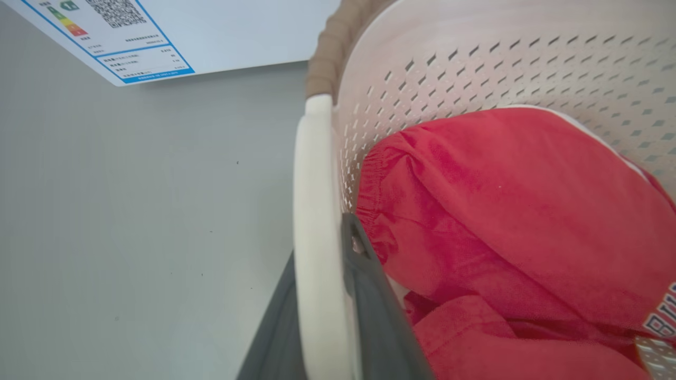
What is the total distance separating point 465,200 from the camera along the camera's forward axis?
0.18 m

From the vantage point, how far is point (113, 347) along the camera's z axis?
7.70 inches

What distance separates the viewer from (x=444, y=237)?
17.9 cm

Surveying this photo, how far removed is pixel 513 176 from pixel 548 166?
0.03 m

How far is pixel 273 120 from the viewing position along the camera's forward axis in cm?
23.2

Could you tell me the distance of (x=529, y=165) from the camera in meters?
0.19

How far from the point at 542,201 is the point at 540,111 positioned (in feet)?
0.24

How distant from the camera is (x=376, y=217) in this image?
0.599 feet

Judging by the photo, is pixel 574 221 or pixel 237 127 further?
pixel 237 127

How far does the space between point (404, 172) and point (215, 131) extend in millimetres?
168

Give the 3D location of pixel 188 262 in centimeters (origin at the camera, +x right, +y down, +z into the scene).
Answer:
(-12.0, 6.7, 21.1)

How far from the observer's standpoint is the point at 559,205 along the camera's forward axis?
17.4 centimetres

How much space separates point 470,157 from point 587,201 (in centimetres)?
8.2

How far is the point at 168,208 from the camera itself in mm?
218

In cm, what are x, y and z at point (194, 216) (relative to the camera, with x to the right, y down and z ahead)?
(-12.0, 3.0, 22.1)
